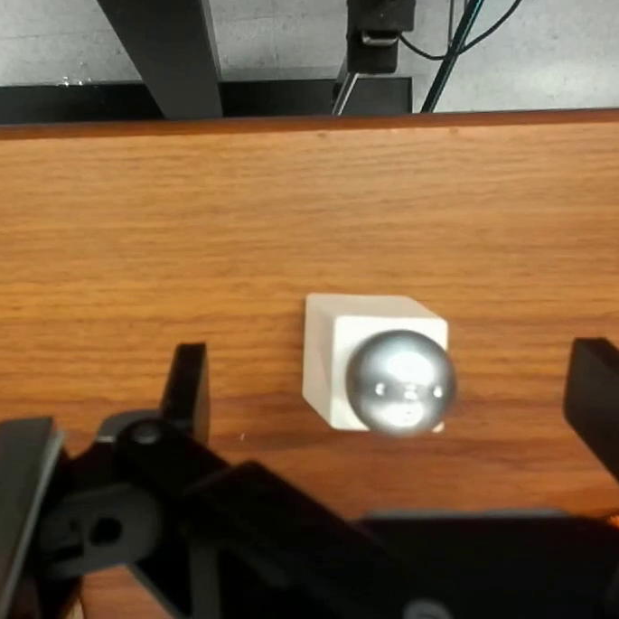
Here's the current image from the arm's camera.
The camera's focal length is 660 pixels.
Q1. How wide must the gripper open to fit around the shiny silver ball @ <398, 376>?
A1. 1.2 inches or so.

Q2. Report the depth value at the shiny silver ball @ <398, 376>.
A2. 6.8 inches, roughly.

